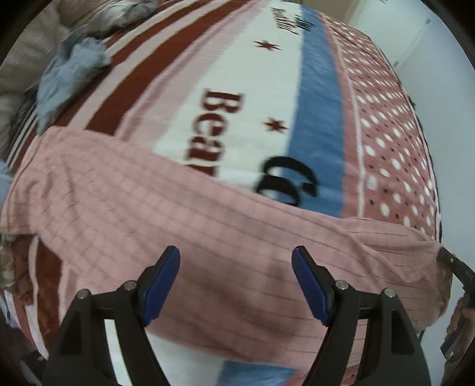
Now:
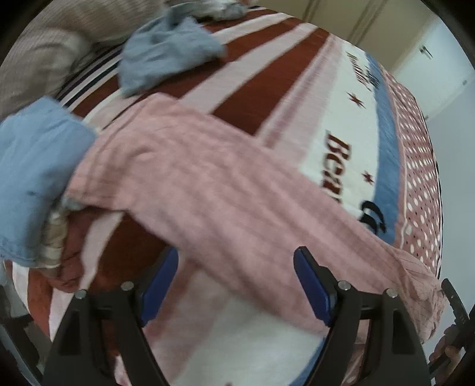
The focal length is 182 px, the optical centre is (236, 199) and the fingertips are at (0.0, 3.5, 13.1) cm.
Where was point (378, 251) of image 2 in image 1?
[299, 229]
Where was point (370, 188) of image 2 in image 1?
[280, 138]
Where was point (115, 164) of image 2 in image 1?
[21, 200]
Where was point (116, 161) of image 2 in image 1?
[20, 198]
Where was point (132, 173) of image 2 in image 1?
[31, 203]
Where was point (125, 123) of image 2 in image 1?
[27, 164]
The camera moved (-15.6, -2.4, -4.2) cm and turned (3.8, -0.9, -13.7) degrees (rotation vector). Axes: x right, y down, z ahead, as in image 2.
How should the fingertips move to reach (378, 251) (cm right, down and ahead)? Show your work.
In image 1: (299, 229)
Lens distortion: too large to triangulate
Estimated depth ≈ 19.9 cm
Right of the camera ≈ 20.8 cm
Down from the camera ≈ 7.5 cm
Offset = (right, down, depth) - fingertips = (20.8, 7.5, 19.9) - (0.0, 3.5, 13.1) = (20.8, 4.0, 6.8) cm
Between the fingers? no
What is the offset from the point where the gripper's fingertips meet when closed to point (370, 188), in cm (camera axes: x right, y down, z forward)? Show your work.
In image 1: (280, 138)
Lens distortion: too large to triangulate
Estimated depth ≈ 24.3 cm
Right of the camera ≈ 22.3 cm
Down from the camera ≈ -1.8 cm
Offset = (right, down, depth) - fingertips = (22.3, -1.8, 24.3) - (0.0, 3.5, 13.1) = (22.3, -5.3, 11.2) cm
Between the fingers? no
